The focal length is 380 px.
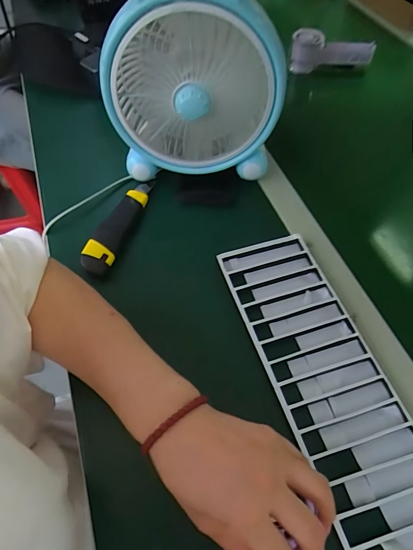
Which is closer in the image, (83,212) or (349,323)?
(349,323)

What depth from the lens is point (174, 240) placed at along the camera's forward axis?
1.596ft

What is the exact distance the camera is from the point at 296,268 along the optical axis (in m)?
0.450

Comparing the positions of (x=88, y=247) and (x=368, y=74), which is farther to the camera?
(x=368, y=74)

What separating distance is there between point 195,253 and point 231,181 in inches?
5.04

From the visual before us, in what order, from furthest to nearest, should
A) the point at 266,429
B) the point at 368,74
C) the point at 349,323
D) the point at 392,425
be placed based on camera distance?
the point at 368,74, the point at 349,323, the point at 392,425, the point at 266,429

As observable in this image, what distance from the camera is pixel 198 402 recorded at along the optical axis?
0.297 metres

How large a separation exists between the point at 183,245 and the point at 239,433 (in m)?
0.259

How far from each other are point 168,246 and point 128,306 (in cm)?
9.4

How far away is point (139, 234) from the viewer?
49.9cm

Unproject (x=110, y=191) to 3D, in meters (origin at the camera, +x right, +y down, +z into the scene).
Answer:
(-0.135, -0.118, 0.530)

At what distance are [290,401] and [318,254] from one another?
192 mm

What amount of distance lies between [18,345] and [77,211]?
24.7 centimetres

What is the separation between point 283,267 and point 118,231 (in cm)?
21.7

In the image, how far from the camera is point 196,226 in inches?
19.38

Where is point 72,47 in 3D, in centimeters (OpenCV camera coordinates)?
(-26.1, -44.4, 73.3)

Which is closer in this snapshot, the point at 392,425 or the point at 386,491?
the point at 386,491

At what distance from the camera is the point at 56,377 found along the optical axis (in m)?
0.536

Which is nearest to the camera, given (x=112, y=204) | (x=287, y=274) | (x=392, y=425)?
(x=392, y=425)

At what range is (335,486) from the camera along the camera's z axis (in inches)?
12.82

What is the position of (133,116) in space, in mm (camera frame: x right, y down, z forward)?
(-103, -223, 526)

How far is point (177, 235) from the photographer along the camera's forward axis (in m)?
0.491

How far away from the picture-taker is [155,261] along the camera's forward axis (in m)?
0.471
